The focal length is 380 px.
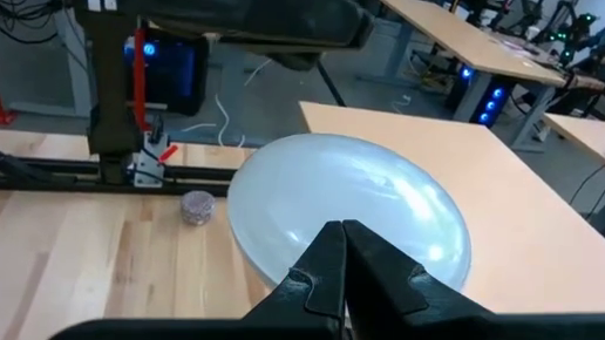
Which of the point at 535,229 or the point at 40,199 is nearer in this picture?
the point at 40,199

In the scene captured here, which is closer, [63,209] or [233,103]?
[63,209]

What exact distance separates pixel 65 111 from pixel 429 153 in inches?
77.44

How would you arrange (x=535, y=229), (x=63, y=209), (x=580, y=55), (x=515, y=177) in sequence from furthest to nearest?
(x=580, y=55), (x=515, y=177), (x=535, y=229), (x=63, y=209)

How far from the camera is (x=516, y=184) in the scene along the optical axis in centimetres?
108.7

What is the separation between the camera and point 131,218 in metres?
0.685

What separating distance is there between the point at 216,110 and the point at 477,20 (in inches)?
103.15

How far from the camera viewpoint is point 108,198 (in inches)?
27.99

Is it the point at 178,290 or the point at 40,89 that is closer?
the point at 178,290

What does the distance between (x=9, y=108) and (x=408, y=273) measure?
252.5cm

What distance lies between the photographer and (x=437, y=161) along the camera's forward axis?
43.56 inches

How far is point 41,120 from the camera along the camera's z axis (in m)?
2.065

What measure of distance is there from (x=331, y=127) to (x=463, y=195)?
0.422 meters

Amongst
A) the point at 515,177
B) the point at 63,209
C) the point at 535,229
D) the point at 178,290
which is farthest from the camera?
the point at 515,177

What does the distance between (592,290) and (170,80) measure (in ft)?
7.263

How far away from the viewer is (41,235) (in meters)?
0.618

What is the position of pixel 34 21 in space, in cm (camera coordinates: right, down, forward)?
(-146.0, -80.9, 213.7)

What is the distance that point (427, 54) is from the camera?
3981 mm

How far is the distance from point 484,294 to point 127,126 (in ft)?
2.325

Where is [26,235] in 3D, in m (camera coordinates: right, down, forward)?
(-0.433, 0.102, 0.611)

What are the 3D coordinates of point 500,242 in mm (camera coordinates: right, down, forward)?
(453, 165, 853)

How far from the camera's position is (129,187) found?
0.726m

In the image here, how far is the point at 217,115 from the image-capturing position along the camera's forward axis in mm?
2559
